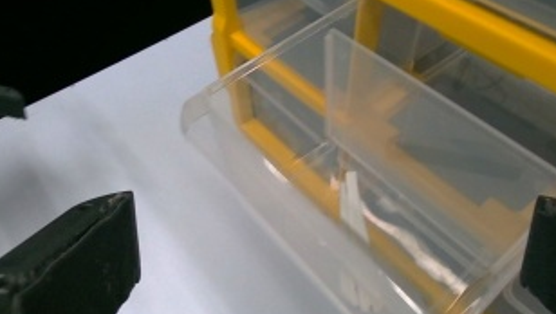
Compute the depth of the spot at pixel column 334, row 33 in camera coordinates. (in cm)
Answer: approximately 17.4 centimeters
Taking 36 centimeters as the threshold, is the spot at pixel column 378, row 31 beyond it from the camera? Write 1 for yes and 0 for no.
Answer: 0
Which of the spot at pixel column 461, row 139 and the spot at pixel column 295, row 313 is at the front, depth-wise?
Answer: the spot at pixel column 461, row 139
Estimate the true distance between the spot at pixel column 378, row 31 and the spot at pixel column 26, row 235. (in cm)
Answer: approximately 33.8 centimeters
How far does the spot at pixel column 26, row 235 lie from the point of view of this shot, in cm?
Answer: approximately 34.8 centimeters
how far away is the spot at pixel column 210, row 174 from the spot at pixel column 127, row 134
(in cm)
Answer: approximately 10.8 centimeters
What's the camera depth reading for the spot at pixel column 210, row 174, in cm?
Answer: approximately 37.6 centimeters
